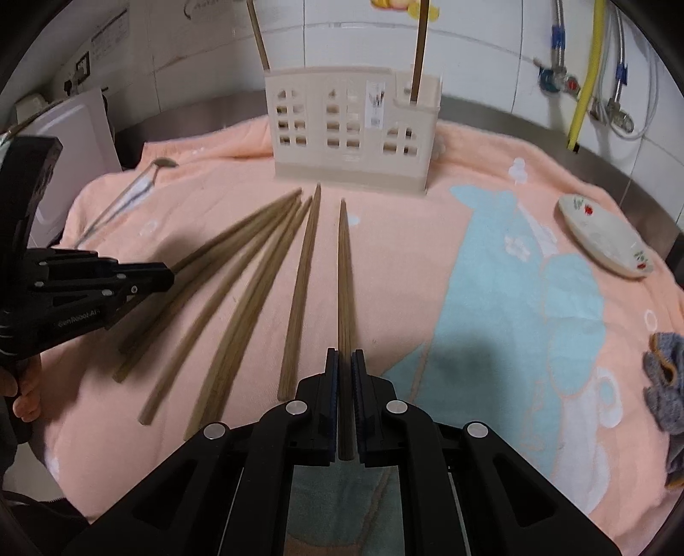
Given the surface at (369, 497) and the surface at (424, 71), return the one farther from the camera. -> The surface at (424, 71).
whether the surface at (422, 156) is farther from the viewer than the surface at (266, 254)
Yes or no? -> Yes.
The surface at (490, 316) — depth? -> Approx. 16.3 centimeters.
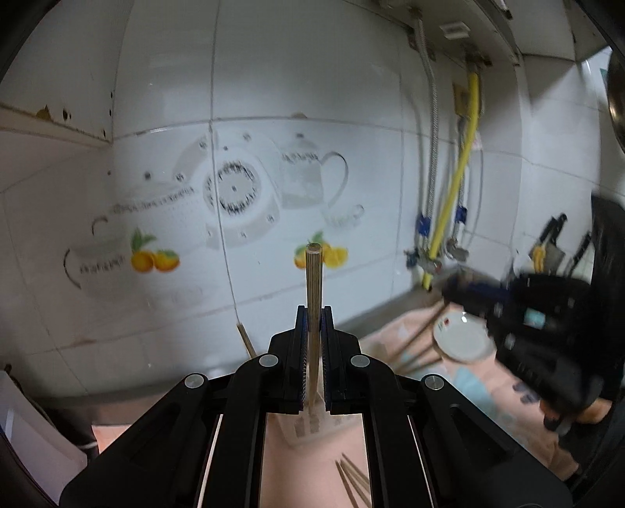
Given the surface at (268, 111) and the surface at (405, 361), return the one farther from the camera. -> The surface at (405, 361).
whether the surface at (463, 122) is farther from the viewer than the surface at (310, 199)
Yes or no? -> Yes.
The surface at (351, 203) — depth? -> Approx. 37.2 centimeters.
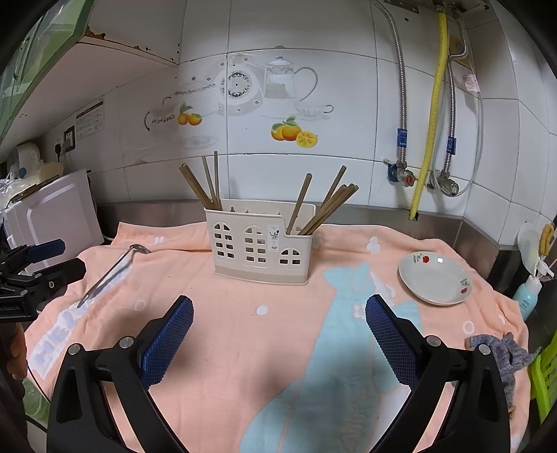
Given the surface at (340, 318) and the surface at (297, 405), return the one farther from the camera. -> The surface at (340, 318).
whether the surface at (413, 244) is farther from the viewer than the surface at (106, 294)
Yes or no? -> Yes.
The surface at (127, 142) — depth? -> Approx. 43.7 centimeters.
